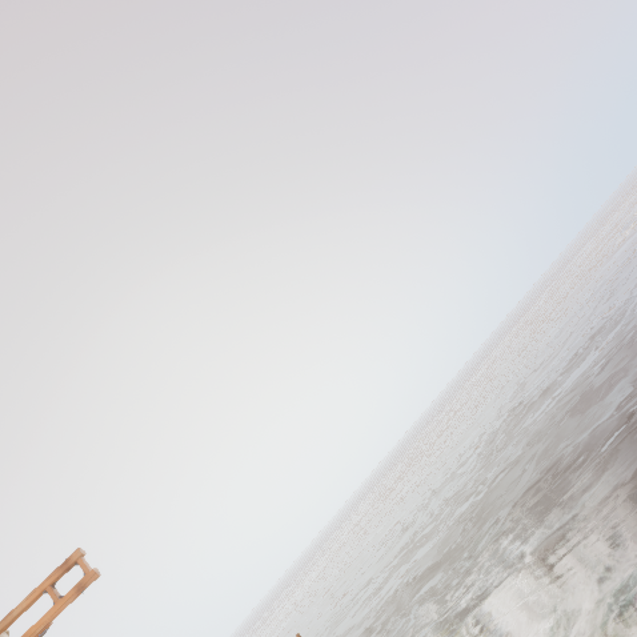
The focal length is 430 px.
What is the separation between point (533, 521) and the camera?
469 inches

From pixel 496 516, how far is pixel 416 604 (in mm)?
4345

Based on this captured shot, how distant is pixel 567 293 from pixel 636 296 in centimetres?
4014

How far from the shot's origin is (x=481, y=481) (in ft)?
67.3

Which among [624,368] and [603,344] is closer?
[624,368]

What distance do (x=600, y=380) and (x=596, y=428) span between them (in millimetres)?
4115

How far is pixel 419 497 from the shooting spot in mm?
34486

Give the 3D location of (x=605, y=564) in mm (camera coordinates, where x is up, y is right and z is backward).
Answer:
(-4291, 4979, -7317)

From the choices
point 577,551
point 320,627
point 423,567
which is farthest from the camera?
point 320,627

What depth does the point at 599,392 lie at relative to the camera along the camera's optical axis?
15.5 meters

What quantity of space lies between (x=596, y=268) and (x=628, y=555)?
51053mm

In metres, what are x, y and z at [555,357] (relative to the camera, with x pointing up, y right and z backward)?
(-2.74, 15.93, -28.77)

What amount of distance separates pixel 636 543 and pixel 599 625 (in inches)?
68.7

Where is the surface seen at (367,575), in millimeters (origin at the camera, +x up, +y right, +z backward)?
(-17439, 3267, -28428)

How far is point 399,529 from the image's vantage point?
102ft

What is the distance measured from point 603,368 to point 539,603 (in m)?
12.4

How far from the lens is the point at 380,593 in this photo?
69.5ft

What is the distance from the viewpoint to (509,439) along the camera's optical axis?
72.9 ft

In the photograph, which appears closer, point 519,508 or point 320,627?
point 519,508

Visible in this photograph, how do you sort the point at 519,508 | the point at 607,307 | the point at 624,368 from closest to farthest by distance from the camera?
the point at 519,508, the point at 624,368, the point at 607,307

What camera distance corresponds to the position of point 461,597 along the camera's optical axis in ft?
40.1

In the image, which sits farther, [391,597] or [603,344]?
[603,344]

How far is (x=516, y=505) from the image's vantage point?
14.0 meters
